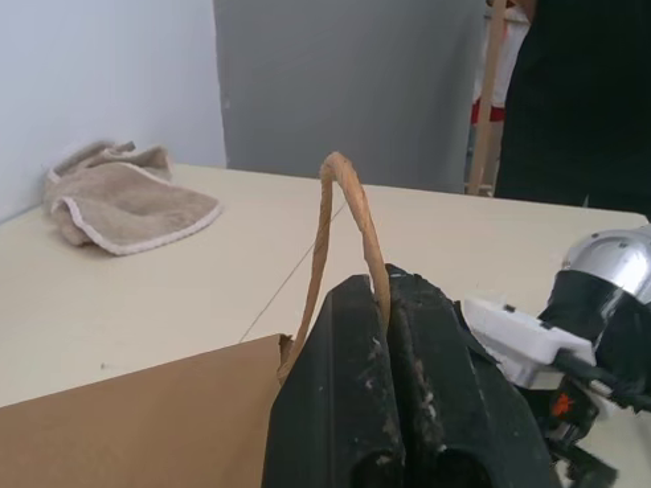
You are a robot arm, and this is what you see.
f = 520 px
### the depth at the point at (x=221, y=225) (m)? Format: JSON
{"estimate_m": 0.631}

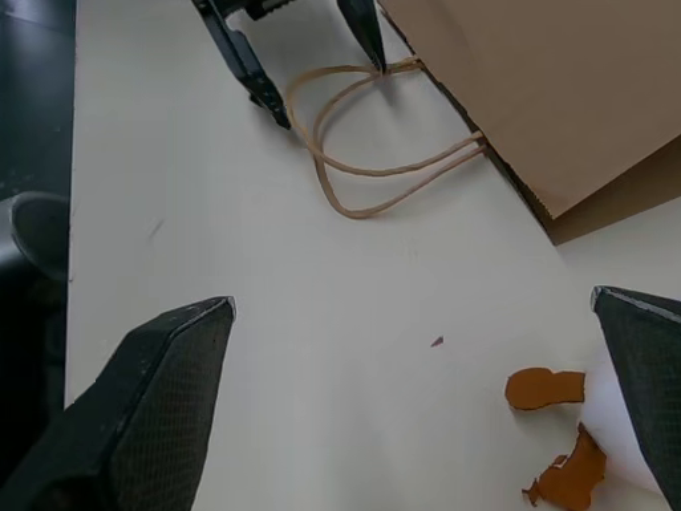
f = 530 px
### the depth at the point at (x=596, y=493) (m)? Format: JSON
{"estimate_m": 0.184}

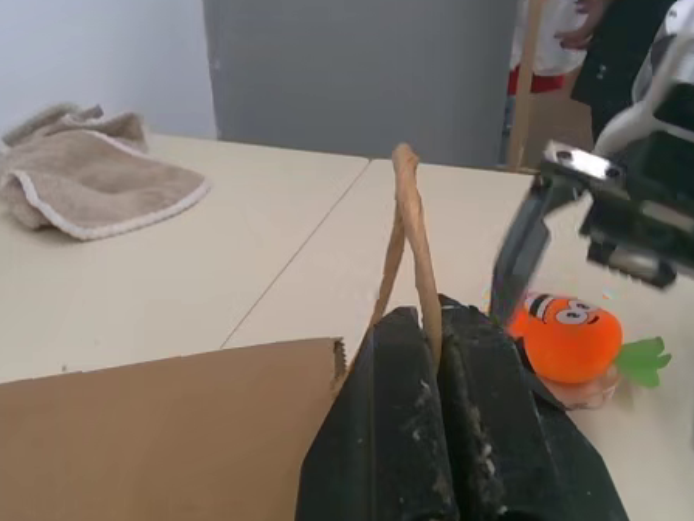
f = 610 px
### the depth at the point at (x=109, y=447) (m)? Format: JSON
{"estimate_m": 0.129}

